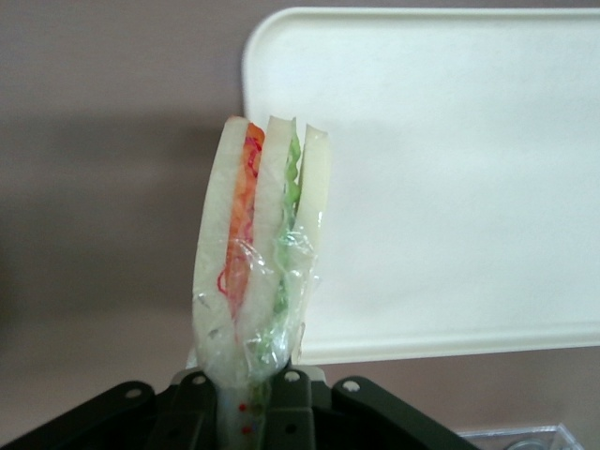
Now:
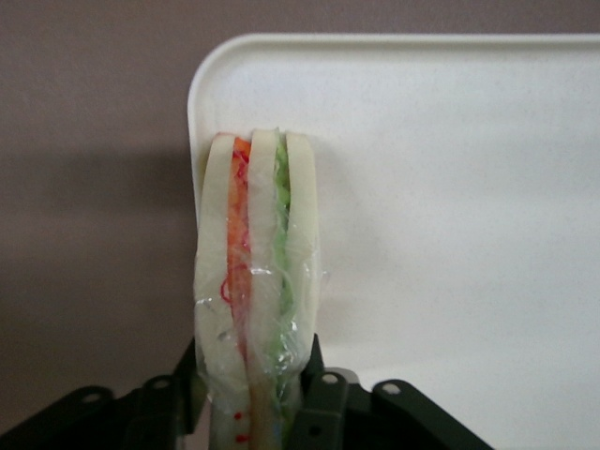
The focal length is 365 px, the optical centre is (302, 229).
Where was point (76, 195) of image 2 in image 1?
[151, 139]
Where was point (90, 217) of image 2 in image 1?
[162, 157]
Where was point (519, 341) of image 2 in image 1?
[488, 248]
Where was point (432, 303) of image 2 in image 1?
[424, 219]
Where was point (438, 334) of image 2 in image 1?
[428, 243]
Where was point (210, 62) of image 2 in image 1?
[260, 30]
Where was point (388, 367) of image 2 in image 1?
[390, 270]
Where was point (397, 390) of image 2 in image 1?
on the gripper
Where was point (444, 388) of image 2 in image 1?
[432, 286]
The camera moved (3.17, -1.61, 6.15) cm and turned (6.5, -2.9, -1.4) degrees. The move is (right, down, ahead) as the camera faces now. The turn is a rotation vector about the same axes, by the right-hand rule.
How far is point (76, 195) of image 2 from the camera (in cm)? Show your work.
Match in image 1: (151, 139)
Lens distortion: small
Corrected for the turn = (151, 139) rotated by (-6.5, 2.9, 1.4) degrees = (177, 180)
Parallax in x = 177 − 76 = 101 px
Pixels from centre = 177 − 302 = -125 px
Depth = (focal length × move right − pixels from centre × move ahead) ÷ parallax = (365 × 3.17 − (-125) × 6.15) ÷ 101 = (1157.05 − (-768.75)) ÷ 101 = 1925.8 ÷ 101 = 19.1 cm
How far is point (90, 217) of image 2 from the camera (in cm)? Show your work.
Match in image 1: (162, 157)
Lens distortion: small
Corrected for the turn = (162, 157) rotated by (-6.5, 2.9, 1.4) degrees = (186, 197)
Parallax in x = 186 − 90 = 96 px
Pixels from centre = 186 − 302 = -116 px
Depth = (focal length × move right − pixels from centre × move ahead) ÷ parallax = (365 × 3.17 − (-116) × 6.15) ÷ 96 = (1157.05 − (-713.4)) ÷ 96 = 1870.45 ÷ 96 = 19.5 cm
